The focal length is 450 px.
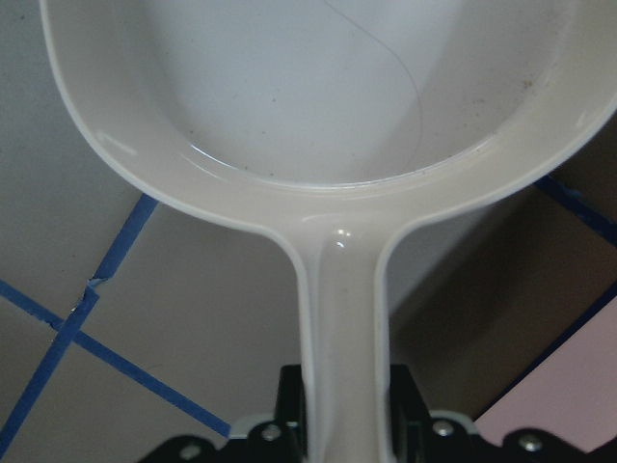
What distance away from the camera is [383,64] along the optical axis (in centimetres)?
20.0

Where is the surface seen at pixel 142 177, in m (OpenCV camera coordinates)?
(-0.062, -0.018, 0.161)

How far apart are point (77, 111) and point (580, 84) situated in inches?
7.46

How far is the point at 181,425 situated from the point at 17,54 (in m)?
0.243

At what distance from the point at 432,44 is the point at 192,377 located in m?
0.237

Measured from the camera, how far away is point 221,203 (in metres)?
0.167

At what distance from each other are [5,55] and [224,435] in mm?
259

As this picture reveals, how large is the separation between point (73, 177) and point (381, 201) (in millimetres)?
182

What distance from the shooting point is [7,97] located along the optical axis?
24.4 centimetres

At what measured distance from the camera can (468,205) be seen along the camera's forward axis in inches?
6.10

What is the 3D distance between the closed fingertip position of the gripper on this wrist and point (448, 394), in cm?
13.4

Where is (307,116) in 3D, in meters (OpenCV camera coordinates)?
(-0.003, -0.051, 0.204)

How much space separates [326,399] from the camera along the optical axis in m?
0.140

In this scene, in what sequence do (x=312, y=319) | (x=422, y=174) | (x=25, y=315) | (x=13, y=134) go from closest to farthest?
(x=312, y=319) → (x=422, y=174) → (x=13, y=134) → (x=25, y=315)

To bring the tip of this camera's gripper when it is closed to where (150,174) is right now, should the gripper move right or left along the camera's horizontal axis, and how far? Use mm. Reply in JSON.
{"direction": "left", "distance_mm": 72}

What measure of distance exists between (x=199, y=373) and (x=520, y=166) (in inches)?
8.78

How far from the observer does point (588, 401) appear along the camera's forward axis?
256 mm

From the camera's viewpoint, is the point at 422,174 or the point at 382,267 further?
the point at 422,174

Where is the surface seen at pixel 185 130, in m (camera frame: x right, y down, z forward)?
(-0.058, -0.044, 0.200)

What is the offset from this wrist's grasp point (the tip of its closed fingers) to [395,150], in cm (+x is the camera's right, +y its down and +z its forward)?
(2.6, -9.5, 4.1)

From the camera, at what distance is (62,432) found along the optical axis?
0.305 metres

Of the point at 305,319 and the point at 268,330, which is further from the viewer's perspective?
the point at 268,330

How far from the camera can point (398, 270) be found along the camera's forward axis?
24.9cm

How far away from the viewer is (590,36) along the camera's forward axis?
172 millimetres

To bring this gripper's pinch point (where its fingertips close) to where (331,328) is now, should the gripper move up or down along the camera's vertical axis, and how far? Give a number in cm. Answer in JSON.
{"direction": "up", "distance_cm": 2.7}

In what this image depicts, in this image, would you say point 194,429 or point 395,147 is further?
point 194,429

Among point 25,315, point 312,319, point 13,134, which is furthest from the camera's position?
point 25,315
